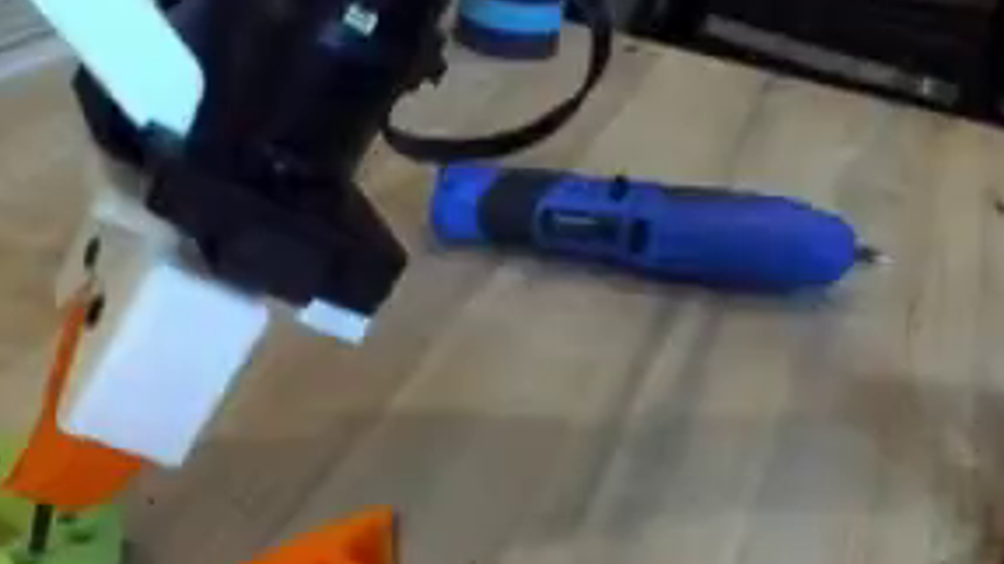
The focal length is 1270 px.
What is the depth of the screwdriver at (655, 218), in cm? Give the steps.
Real size ~ 4.3 cm
Opposite edges: (649, 274), (659, 184)
Size in the image = sqrt((659 - 649)**2 + (274 - 184)**2) = 91 px
Distance from the camera = focal length * real size / size in the image = 1270 * 4.3 / 91 = 60.0 cm
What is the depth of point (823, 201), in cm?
72.8
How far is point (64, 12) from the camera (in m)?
0.267
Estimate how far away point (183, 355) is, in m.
0.309
